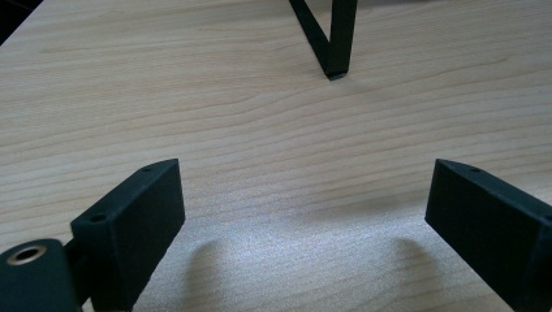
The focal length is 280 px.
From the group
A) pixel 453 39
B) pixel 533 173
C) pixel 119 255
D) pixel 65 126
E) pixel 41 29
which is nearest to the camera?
pixel 119 255

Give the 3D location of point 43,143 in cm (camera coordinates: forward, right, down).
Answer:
(19.7, -16.4, -0.9)

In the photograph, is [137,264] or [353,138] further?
[353,138]

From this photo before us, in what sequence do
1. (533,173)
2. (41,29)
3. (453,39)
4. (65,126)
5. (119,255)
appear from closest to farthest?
(119,255) → (533,173) → (65,126) → (453,39) → (41,29)

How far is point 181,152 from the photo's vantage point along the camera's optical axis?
0.609ft

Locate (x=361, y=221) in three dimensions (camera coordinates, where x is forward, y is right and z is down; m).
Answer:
(0.150, 0.045, 0.035)

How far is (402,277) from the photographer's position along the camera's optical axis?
0.131 meters

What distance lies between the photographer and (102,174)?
0.580 feet

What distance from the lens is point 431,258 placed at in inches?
5.37

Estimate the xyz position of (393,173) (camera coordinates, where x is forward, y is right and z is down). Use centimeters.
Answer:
(16.8, 7.0, 1.0)

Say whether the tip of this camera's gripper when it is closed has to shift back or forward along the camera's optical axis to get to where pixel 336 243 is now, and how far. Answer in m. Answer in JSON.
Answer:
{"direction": "forward", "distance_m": 0.030}

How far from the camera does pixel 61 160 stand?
18.6 cm

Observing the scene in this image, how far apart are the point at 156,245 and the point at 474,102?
22.6 cm

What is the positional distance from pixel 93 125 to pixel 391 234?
21.3 centimetres

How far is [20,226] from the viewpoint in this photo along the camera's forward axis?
0.158m

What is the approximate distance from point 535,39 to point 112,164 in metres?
0.359

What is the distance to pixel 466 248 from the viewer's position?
0.083 meters

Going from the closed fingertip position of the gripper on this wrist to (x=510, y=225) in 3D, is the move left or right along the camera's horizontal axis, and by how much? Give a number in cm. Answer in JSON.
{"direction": "right", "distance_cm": 4.8}

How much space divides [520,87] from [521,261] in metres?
0.205

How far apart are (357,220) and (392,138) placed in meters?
0.066

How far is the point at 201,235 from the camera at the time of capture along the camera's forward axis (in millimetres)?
149

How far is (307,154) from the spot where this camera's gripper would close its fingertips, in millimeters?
68

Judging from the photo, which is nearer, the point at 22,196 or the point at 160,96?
the point at 22,196

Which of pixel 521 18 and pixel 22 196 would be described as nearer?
pixel 22 196

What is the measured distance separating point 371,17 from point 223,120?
202 millimetres

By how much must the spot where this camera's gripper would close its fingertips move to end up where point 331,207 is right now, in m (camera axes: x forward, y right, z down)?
(0.043, 0.021, 0.021)

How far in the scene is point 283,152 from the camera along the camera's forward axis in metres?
0.182
